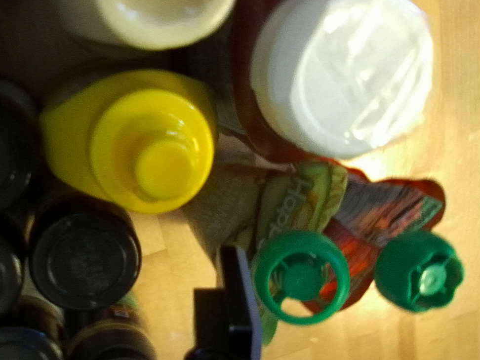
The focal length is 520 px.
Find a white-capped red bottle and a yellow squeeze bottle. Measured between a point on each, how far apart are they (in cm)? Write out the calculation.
White-capped red bottle: at (340, 72), depth ≈ 15.7 cm
Yellow squeeze bottle: at (154, 152), depth ≈ 14.7 cm
Gap in the image plane ≈ 6.1 cm
Depth gap = 15.7 − 14.7 = 1.0 cm
Total distance = √(gap in the image plane² + depth gap²) = √(6.1² + 1.0²) = 6.2 cm
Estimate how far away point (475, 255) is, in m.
0.388
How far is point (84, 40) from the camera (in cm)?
18.5
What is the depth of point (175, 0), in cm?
15.3
